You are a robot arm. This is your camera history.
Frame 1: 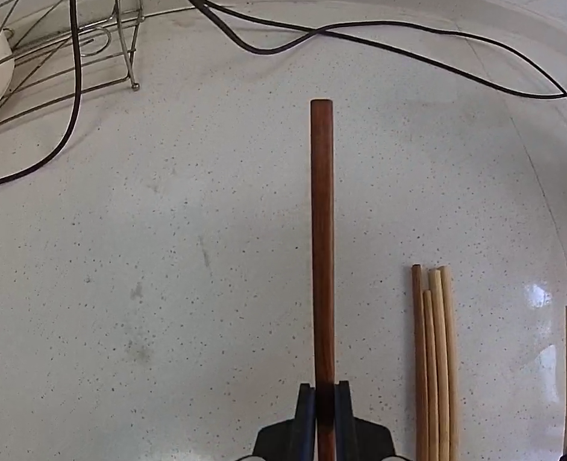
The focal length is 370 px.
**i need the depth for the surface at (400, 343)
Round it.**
approx. 19 centimetres

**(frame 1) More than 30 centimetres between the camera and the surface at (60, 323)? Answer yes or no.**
no

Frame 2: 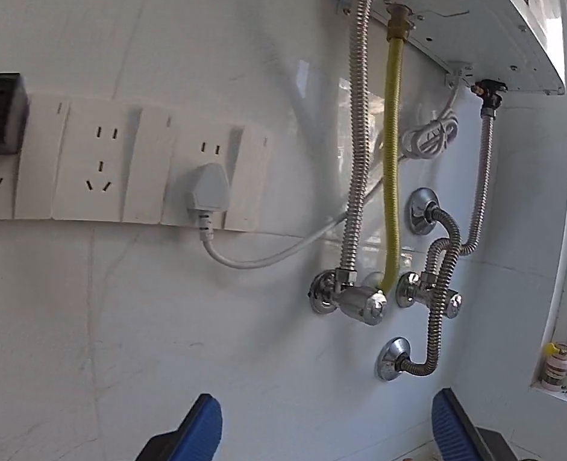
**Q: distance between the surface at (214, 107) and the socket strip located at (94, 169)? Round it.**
approx. 11 centimetres

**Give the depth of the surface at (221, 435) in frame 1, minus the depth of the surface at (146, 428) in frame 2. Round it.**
-12 centimetres

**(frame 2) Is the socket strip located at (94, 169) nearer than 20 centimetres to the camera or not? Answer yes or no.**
no

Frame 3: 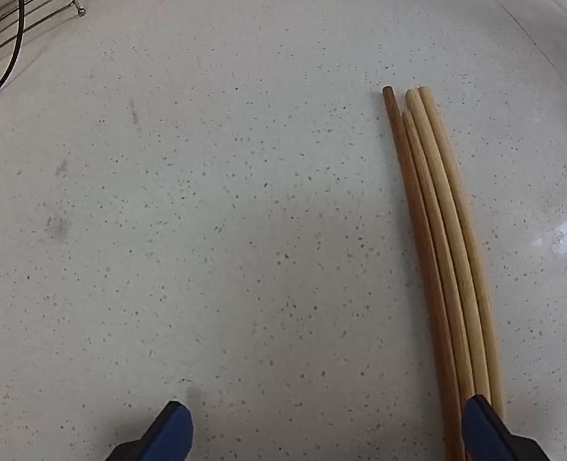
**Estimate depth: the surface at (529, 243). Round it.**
approx. 14 centimetres

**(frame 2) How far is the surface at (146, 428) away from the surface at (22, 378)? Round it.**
approx. 13 centimetres

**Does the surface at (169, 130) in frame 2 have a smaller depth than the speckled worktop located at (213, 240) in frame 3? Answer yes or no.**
no

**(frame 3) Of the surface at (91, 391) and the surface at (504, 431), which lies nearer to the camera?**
the surface at (504, 431)

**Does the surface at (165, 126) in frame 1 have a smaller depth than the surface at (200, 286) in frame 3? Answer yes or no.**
no

